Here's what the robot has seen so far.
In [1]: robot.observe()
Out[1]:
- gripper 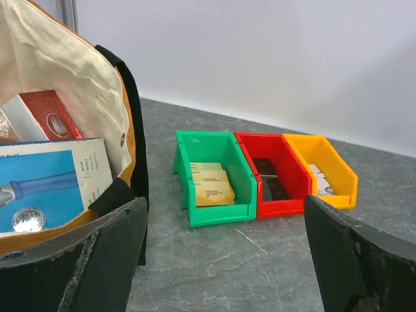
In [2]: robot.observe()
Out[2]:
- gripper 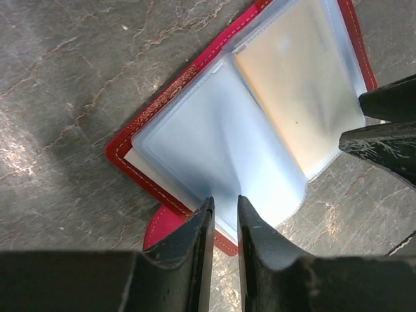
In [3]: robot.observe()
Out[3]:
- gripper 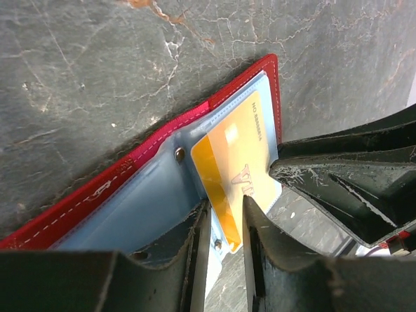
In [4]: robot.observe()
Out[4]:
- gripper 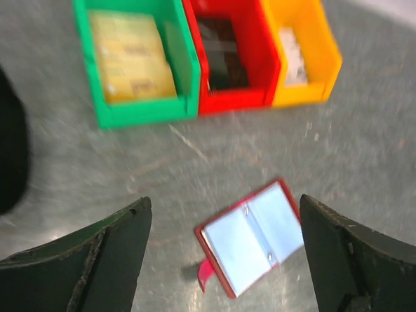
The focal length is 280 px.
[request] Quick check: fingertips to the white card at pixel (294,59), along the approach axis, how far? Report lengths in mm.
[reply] The white card at pixel (294,59) is 370 mm ahead.
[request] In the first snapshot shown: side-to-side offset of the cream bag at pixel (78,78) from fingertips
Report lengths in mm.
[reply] 167 mm left, roughly.
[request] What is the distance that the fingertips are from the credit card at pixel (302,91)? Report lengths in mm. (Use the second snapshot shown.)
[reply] Approximately 77 mm.
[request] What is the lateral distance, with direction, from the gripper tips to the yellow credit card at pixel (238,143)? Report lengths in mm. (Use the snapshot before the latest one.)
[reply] My estimate is 7 mm right.
